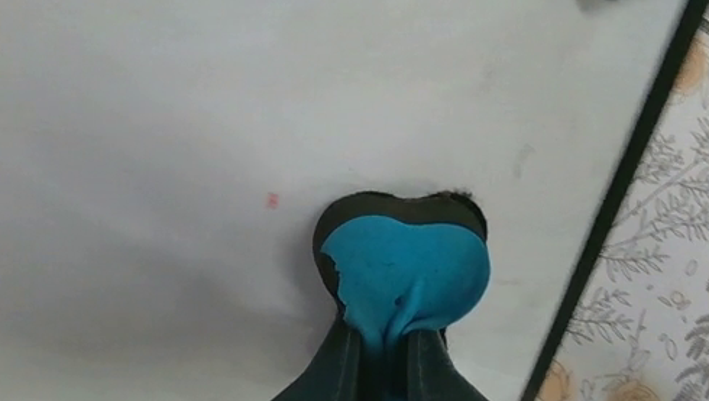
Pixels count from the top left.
Using depth, how far is point 308,294 from point 161,188? roughly 4.4 cm
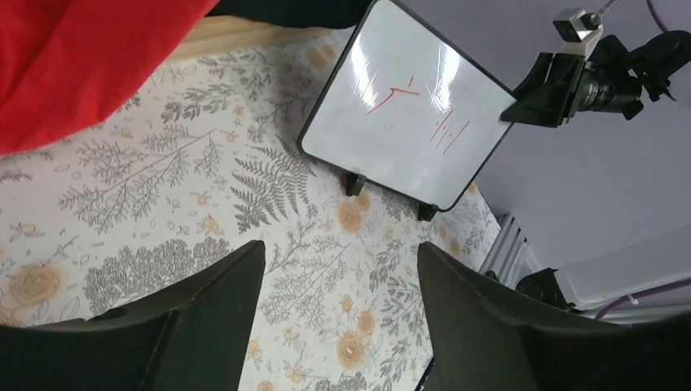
Using depth, how far is point 534,193 from point 205,208? roughly 70.4 cm
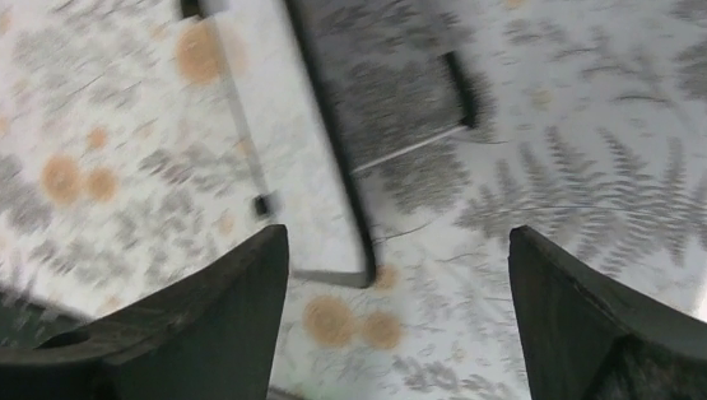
Using depth, how far is point 528,257 from point 650,168? roughly 24.1 cm
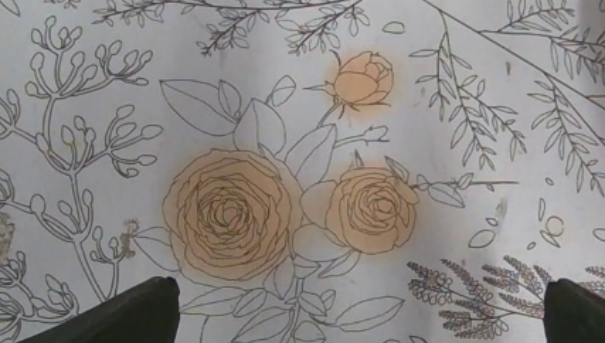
Using depth, how far is point 435,335 from point 469,30? roughly 9.9 cm
